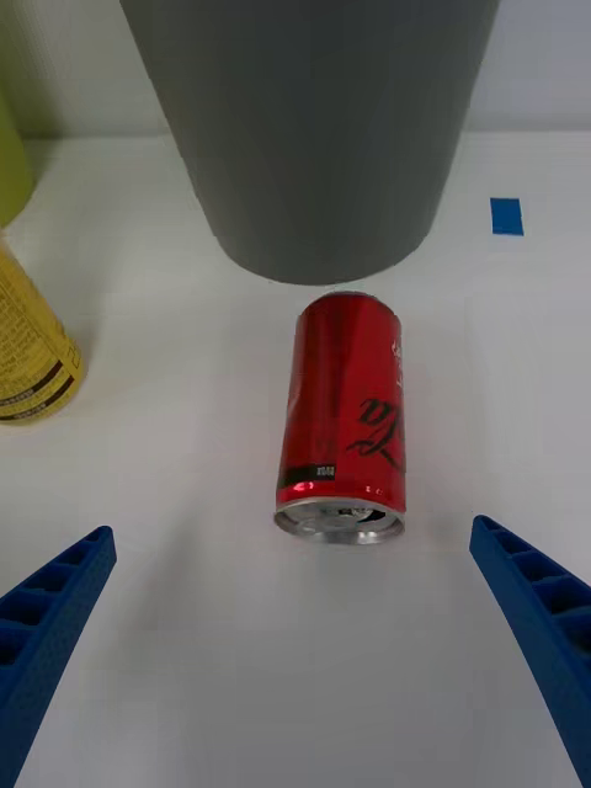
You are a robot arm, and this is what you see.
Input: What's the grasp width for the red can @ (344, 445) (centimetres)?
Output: 5 centimetres, roughly.
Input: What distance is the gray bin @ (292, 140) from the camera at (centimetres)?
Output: Depth: 22 centimetres.
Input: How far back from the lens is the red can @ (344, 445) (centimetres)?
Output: It's about 18 centimetres away.
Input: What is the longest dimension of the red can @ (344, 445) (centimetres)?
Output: I'd guess 11 centimetres.
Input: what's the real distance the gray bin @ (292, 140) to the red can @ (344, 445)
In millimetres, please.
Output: approx 141 millimetres
